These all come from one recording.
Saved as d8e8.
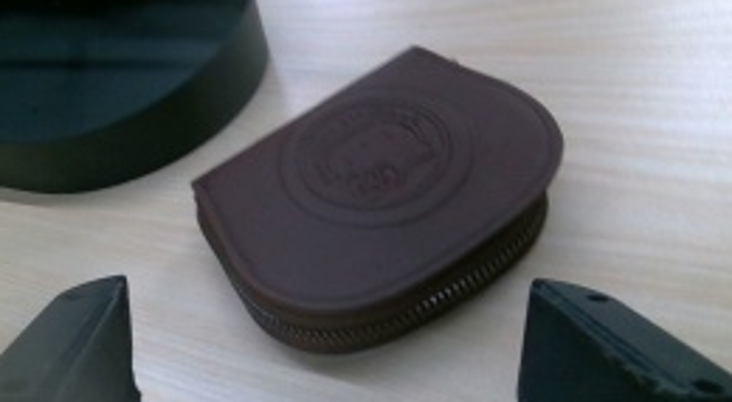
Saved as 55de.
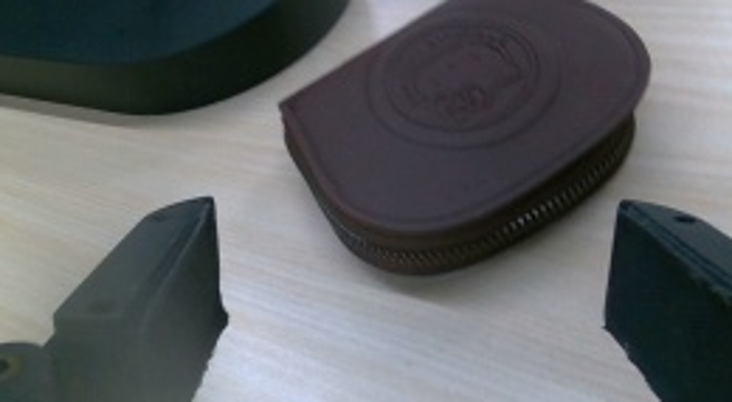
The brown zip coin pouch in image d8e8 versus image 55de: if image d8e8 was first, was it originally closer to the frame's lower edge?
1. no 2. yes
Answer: 2. yes
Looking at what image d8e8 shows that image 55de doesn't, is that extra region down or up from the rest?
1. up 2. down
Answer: 1. up
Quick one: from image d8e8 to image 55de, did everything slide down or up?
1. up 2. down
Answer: 1. up
